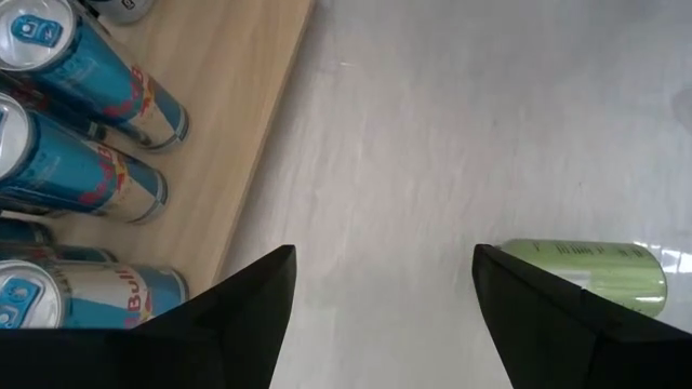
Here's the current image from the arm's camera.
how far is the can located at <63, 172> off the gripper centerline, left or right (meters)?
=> From here, 0.168m left.
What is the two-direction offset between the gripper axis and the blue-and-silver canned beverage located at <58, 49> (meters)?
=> Move 0.162m left and 0.067m up.
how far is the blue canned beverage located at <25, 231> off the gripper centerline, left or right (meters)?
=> From here, 0.266m left.
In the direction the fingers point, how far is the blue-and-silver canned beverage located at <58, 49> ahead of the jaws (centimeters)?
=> Approximately 9.9cm.
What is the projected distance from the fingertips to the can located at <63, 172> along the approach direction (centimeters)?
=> Something like 8.7cm.
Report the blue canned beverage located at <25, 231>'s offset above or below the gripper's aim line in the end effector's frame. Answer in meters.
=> The gripper should go 0.062m down.
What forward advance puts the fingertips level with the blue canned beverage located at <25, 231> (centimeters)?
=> Looks like 15.0cm.
